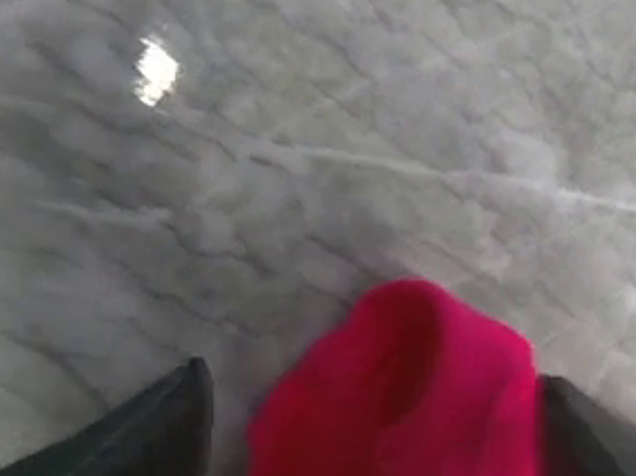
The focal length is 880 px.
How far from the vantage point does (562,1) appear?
164mm

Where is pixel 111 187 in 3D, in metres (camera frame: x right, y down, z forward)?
(-0.034, -0.008, 0.149)

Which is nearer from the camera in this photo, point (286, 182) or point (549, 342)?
point (286, 182)

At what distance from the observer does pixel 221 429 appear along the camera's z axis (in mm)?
164

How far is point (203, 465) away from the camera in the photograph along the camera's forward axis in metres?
0.144

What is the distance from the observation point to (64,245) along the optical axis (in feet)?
0.489

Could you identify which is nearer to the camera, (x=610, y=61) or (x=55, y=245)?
(x=55, y=245)

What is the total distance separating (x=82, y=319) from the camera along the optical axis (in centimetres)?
15.2

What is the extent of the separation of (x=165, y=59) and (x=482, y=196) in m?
0.063

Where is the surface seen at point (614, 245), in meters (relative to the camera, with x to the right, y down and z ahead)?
(0.062, 0.002, 0.179)

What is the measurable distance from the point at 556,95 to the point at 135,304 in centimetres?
8.7

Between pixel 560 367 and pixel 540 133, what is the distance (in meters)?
0.050

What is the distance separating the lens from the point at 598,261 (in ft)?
0.586

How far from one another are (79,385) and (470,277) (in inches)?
2.95

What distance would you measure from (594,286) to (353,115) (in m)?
0.064

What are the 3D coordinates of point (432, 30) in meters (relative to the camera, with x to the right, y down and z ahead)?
(0.021, -0.037, 0.158)

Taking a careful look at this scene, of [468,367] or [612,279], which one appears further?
[612,279]

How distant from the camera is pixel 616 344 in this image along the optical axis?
0.184 m

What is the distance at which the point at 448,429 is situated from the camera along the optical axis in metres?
0.144

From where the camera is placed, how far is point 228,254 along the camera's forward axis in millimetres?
157

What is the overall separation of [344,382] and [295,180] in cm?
3.7
